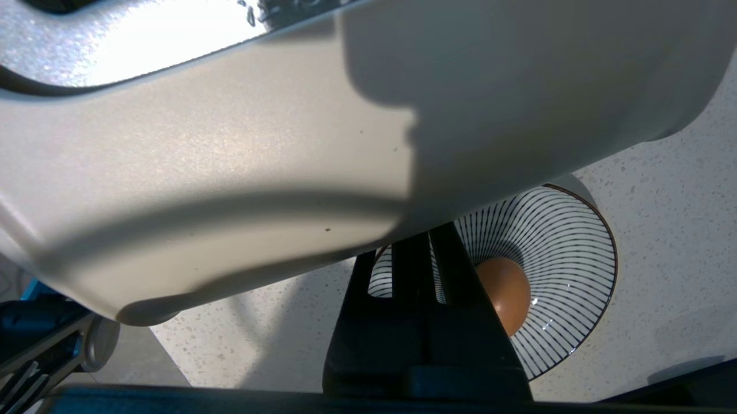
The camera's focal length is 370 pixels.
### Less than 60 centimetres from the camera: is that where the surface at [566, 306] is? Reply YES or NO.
YES

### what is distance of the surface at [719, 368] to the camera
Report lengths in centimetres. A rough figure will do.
The surface at [719, 368] sits about 36 centimetres away.

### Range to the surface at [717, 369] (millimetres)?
It's about 358 millimetres away.

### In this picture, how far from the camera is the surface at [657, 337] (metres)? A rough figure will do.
Around 0.33 metres.

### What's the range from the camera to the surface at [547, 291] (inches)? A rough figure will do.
It's roughly 11 inches from the lens.

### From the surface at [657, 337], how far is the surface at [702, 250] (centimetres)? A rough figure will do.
About 9 centimetres apart.

